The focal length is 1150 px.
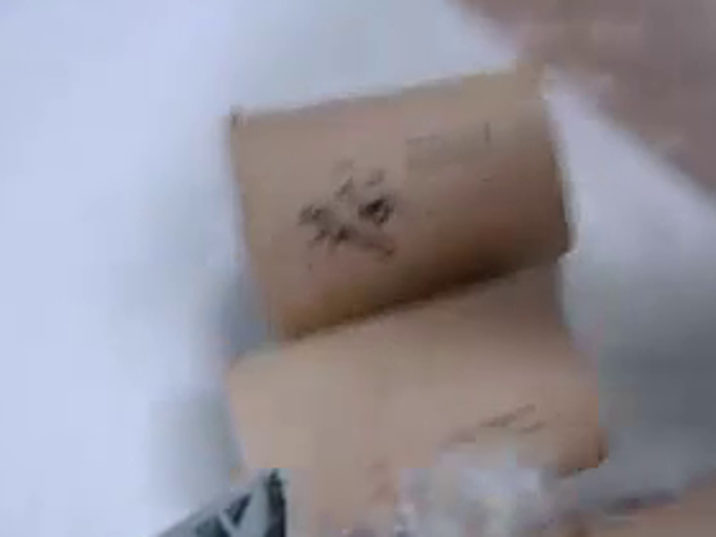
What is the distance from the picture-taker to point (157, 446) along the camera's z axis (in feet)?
1.222

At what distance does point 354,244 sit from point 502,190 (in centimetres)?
4.1

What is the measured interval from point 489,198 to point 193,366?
0.427 feet

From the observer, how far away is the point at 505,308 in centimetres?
29.8

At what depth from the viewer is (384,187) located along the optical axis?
11.63 inches

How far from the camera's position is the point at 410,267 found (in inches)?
11.83

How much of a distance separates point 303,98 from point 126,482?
0.476 ft

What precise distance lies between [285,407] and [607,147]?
14.0 centimetres

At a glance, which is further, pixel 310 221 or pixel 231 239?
pixel 231 239

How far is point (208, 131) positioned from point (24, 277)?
0.280ft

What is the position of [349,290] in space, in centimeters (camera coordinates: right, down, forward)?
(-0.2, 0.6, 29.9)

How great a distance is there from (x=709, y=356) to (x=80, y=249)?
221 mm

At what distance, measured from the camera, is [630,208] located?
13.77 inches

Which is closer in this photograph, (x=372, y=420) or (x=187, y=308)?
(x=372, y=420)

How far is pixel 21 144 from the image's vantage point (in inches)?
17.49

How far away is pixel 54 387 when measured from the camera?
39.5cm

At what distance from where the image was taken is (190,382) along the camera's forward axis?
37.8 cm

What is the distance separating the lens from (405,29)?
0.404 m

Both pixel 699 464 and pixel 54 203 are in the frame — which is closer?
pixel 699 464

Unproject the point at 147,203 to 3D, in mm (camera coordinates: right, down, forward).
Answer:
(-75, -23, 413)

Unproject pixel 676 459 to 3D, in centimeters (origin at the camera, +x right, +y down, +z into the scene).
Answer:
(8.7, 5.2, 31.7)
